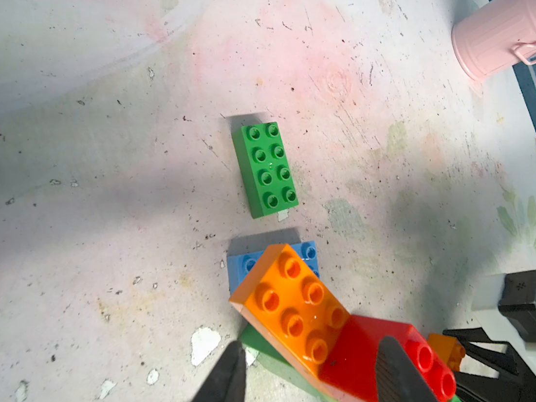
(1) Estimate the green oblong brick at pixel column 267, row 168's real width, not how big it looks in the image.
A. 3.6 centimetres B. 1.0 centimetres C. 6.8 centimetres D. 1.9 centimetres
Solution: A. 3.6 centimetres
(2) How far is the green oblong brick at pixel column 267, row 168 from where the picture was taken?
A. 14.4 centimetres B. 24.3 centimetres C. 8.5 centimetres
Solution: B. 24.3 centimetres
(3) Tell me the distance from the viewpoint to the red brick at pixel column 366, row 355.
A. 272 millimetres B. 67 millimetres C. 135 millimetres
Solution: C. 135 millimetres
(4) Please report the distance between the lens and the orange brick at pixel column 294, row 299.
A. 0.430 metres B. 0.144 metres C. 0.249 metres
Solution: B. 0.144 metres
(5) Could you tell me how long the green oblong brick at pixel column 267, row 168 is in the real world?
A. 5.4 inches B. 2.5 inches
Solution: B. 2.5 inches
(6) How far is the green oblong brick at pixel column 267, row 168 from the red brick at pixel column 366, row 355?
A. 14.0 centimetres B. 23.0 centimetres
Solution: A. 14.0 centimetres
